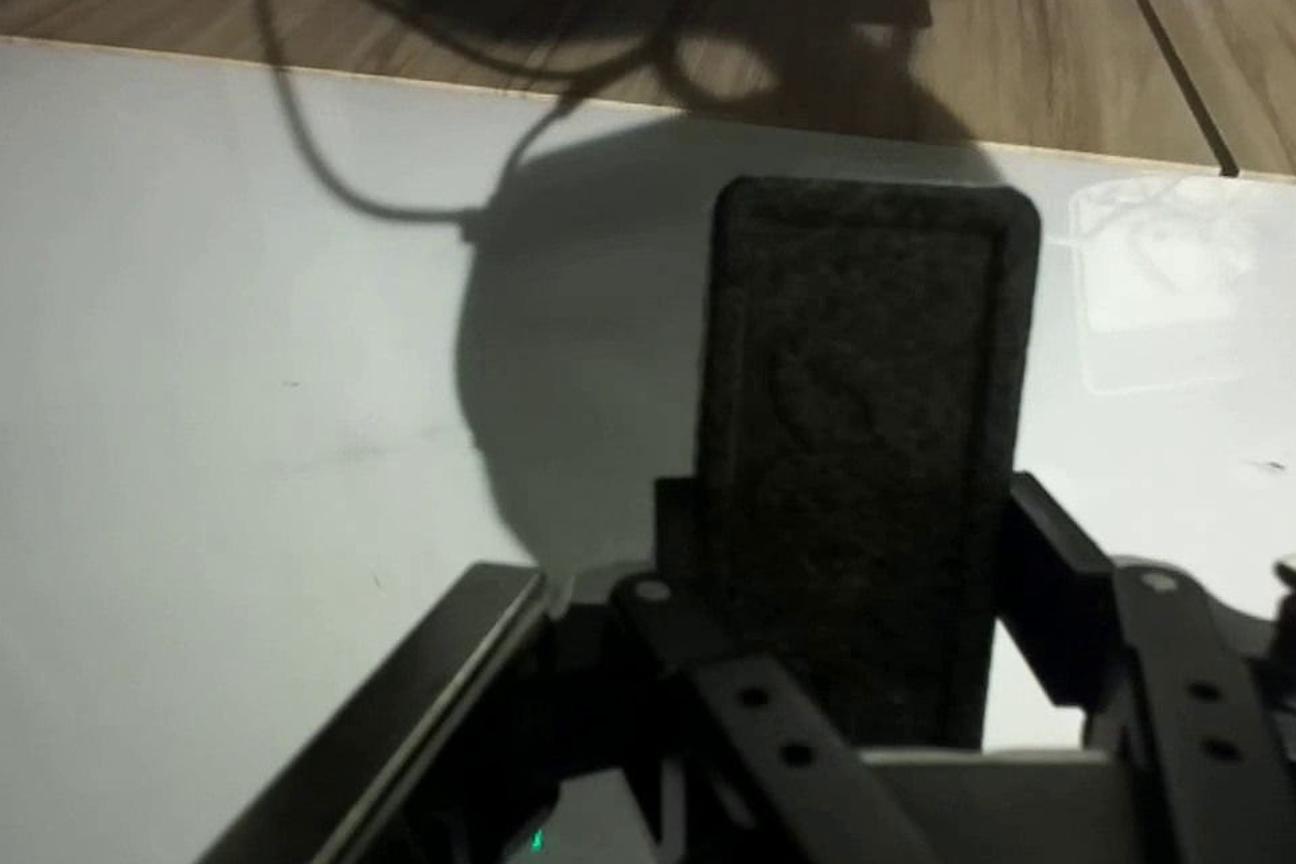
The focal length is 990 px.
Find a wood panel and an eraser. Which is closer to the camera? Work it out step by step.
Wood panel: pixel (1035, 66), depth ≈ 67.4 cm
Eraser: pixel (861, 423), depth ≈ 15.2 cm
Depths: 15.2 < 67.4
Closer to the camera: eraser
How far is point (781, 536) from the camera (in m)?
0.153
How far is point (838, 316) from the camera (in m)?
0.152
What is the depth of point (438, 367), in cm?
42.2
